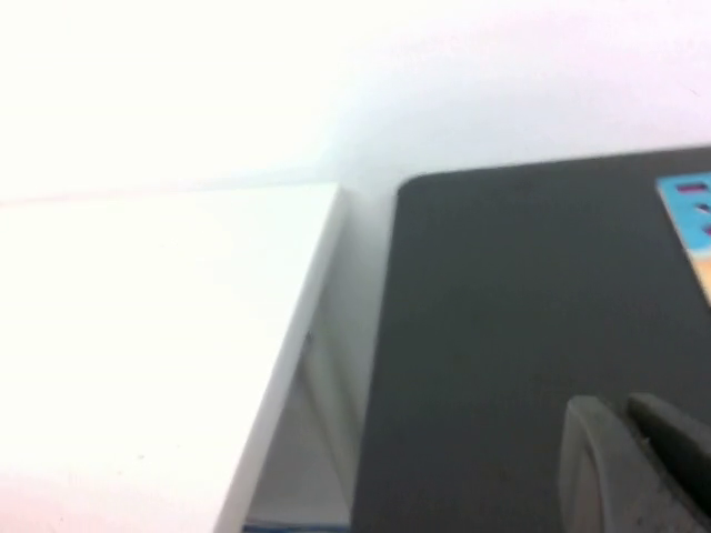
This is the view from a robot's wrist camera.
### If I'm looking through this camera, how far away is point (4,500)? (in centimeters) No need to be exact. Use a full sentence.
Judging by eye, point (4,500) is 49 centimetres from the camera.

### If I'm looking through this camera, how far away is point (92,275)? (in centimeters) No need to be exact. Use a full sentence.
Judging by eye, point (92,275) is 73 centimetres from the camera.

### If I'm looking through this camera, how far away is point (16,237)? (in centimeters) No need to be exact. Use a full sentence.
Judging by eye, point (16,237) is 84 centimetres from the camera.

